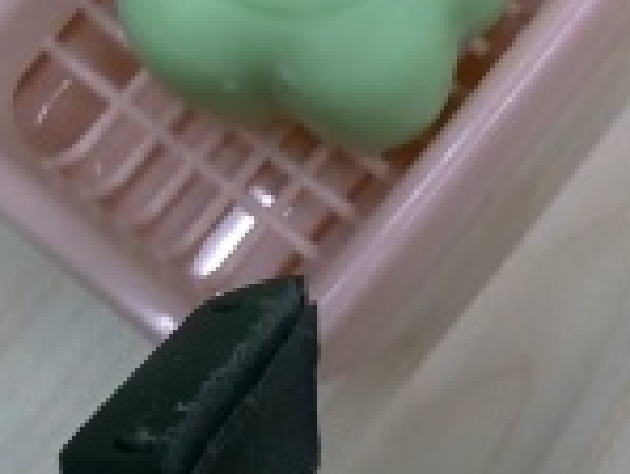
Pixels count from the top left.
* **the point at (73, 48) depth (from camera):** 0.18 meters.
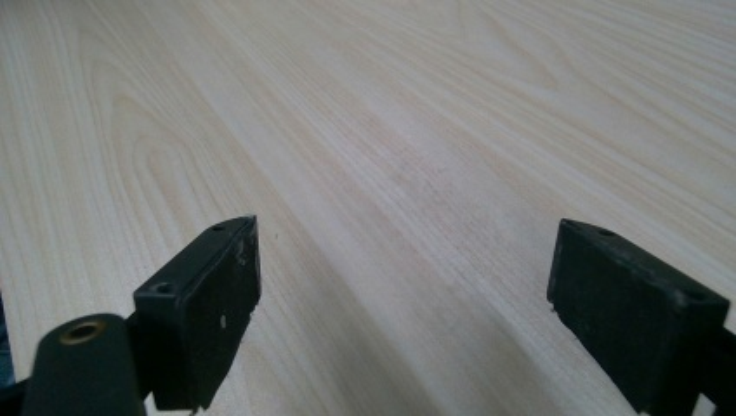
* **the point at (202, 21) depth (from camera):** 0.23 meters.
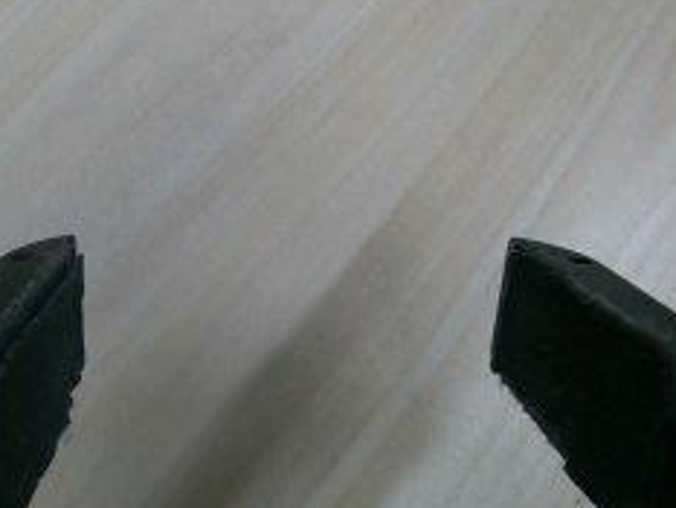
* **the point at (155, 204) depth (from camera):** 0.14 meters.
